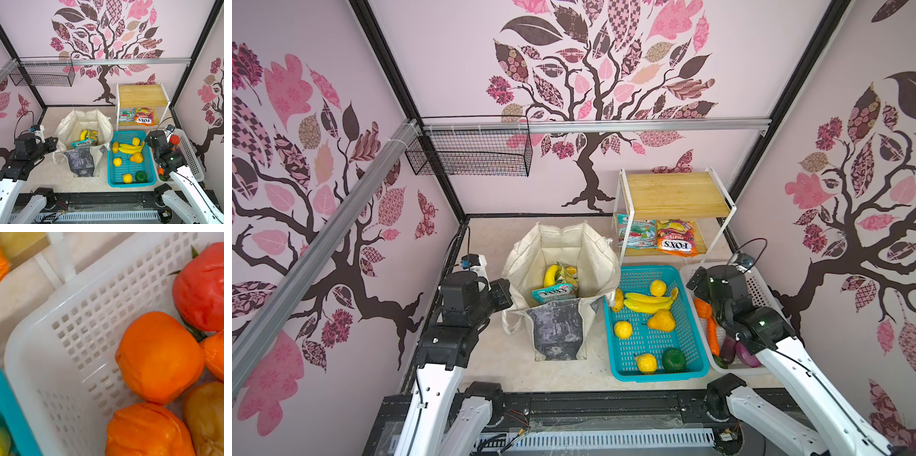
How far off is pixel column 2, row 433 from whoever took this picture (m)?
Somewhere near 0.281 meters.

For the log: distance between pixel column 180, row 342 and pixel column 142, row 233 (m)?
I get 0.094 meters.

Can you tell how far pixel column 161, row 283 is from the camera (m)?
It's 0.318 meters away.

If I'm looking through this camera, how far away is pixel column 57, row 232 (m)?
Roughly 0.213 meters from the viewpoint.

